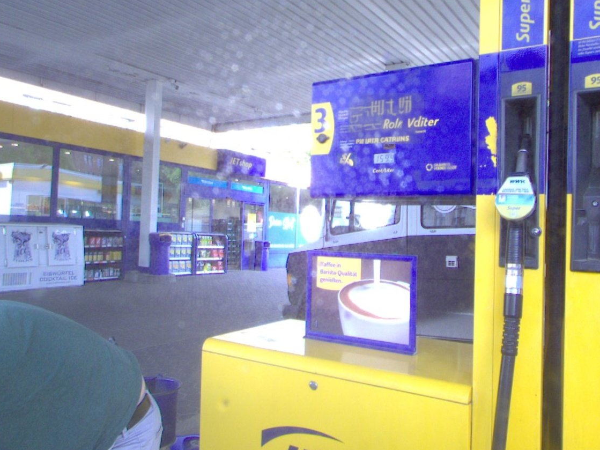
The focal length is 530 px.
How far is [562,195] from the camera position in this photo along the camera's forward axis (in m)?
1.28

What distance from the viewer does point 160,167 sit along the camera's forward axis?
12551 mm

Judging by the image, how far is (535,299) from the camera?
491 centimetres

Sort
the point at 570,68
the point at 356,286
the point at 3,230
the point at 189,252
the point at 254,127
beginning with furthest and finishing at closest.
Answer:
the point at 254,127
the point at 189,252
the point at 3,230
the point at 356,286
the point at 570,68

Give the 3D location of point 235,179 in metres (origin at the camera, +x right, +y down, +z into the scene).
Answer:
(-2.19, -1.48, 17.74)

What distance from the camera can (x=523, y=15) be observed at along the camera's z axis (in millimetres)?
1362

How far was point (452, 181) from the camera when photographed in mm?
1413

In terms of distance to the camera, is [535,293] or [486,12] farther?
[535,293]

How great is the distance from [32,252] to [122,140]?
3675mm

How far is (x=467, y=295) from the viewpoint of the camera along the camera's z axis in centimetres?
525

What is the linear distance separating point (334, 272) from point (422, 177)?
4.66 meters

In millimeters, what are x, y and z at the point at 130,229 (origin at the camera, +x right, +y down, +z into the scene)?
(-4192, 116, 13000)

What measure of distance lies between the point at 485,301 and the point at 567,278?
77cm

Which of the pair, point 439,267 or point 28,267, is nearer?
point 439,267

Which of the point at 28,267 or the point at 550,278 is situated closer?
the point at 550,278

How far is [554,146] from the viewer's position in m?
1.30

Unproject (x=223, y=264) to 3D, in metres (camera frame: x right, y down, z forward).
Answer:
(-2.20, 1.08, 15.21)

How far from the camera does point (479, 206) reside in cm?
119

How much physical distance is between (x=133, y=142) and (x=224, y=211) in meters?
10.6

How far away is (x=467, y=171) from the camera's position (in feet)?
3.93

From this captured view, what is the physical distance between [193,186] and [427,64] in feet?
45.5

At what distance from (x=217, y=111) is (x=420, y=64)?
582 inches

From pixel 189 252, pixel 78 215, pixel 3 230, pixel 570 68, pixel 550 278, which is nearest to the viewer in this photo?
pixel 570 68
